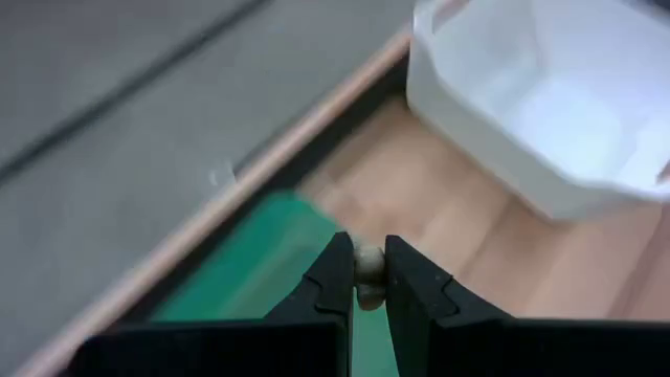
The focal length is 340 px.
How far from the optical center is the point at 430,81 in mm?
249

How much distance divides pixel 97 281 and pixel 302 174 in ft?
3.627

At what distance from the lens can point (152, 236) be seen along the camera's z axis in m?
1.110

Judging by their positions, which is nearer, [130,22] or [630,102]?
[630,102]

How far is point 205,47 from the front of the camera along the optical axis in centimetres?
142.3

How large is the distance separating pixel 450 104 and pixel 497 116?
0.069m

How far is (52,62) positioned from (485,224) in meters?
1.808

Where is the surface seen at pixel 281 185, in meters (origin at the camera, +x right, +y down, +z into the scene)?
(-0.044, -0.005, 0.261)

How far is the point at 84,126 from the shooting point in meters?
1.273

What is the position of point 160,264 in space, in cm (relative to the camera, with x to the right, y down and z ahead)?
(-12.2, 5.0, 23.3)

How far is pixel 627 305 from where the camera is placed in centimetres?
23.6

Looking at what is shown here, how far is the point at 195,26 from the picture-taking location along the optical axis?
57.78 inches

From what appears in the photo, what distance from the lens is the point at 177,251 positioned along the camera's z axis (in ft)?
0.777

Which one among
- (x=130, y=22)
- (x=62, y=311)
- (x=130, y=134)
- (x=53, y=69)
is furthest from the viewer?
(x=130, y=22)

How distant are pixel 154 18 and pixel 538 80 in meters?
1.684

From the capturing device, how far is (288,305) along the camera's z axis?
2.51 inches

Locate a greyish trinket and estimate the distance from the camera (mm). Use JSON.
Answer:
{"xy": [366, 263], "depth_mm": 96}

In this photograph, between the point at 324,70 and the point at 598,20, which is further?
the point at 324,70
